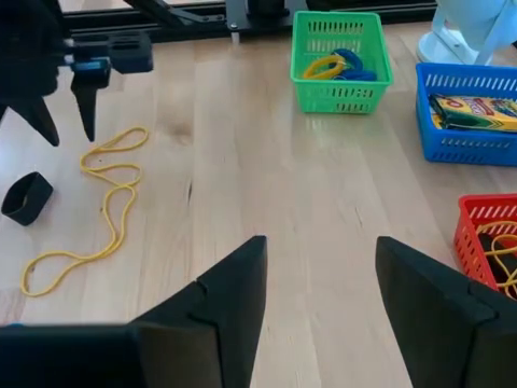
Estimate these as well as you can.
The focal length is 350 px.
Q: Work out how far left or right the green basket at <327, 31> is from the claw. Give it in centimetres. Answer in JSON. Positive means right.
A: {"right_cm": 3.6}
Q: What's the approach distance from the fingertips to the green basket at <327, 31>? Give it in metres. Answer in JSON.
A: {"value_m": 0.437}
